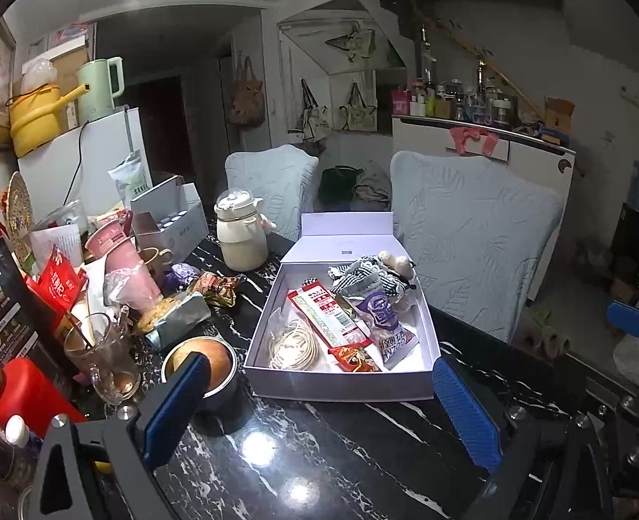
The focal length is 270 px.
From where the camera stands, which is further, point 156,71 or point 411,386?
point 156,71

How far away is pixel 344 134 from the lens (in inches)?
89.61

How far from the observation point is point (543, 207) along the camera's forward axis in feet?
1.422

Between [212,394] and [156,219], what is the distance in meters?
0.517

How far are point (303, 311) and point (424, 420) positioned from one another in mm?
228

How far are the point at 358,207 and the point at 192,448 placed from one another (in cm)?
207.7

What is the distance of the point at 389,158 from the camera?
2065 millimetres

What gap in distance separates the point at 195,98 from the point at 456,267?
3.706 meters

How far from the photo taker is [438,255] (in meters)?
0.622

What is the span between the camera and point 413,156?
639 mm

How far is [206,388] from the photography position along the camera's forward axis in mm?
98

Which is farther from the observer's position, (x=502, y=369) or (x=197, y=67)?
(x=197, y=67)

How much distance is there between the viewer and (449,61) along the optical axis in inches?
54.69

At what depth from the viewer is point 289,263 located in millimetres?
462

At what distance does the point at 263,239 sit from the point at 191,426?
38.0 cm

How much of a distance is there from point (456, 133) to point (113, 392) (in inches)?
67.41

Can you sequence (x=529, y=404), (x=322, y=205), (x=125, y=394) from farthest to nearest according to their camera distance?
(x=322, y=205), (x=125, y=394), (x=529, y=404)

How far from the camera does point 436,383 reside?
0.330 ft

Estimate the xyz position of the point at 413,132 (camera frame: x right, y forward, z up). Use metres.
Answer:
(0.595, 1.528, 0.819)

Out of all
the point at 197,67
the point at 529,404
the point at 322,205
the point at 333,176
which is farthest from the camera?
the point at 197,67

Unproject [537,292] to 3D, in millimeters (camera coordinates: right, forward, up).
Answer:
(1356, 1290, -178)

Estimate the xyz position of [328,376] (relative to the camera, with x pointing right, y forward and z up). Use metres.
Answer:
(0.010, 0.268, -0.122)

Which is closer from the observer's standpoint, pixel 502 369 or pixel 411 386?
pixel 411 386
